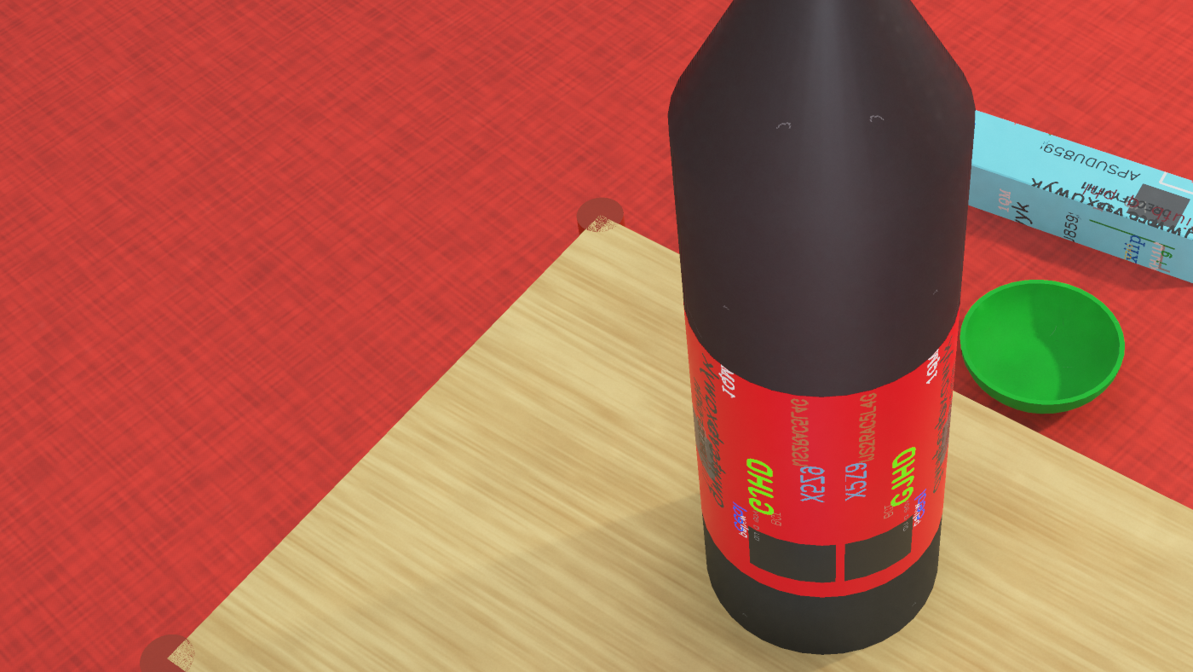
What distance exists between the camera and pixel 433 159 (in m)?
1.32

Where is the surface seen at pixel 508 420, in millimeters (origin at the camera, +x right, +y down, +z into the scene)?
(-36, 35, 783)

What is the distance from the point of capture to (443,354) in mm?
1204

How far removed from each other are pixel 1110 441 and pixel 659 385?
430 mm

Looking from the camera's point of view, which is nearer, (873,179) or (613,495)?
(873,179)

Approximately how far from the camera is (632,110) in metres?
1.33

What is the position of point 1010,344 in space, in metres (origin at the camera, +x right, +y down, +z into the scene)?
(0.252, 0.005, 1.162)

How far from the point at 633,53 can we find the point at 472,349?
1.967 feet

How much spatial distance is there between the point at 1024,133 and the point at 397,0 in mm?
483

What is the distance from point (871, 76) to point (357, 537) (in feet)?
1.09

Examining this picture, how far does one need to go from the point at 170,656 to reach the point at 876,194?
1.159ft

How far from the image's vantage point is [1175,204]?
1.18 m

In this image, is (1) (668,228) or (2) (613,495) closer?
(2) (613,495)

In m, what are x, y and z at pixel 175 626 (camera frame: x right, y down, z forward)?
(-0.241, 0.166, 1.094)

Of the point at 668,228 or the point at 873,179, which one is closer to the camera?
the point at 873,179

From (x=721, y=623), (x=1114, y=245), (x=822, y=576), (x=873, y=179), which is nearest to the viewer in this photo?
(x=873, y=179)

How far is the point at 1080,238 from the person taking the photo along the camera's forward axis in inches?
47.59

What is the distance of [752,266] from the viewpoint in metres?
0.54

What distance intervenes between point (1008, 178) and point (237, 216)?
20.19 inches

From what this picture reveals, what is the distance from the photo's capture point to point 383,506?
0.76 meters

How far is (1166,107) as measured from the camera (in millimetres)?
1283

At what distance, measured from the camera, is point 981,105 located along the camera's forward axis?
130.0 centimetres

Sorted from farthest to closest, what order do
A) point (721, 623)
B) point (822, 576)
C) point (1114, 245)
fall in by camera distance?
point (1114, 245) → point (721, 623) → point (822, 576)
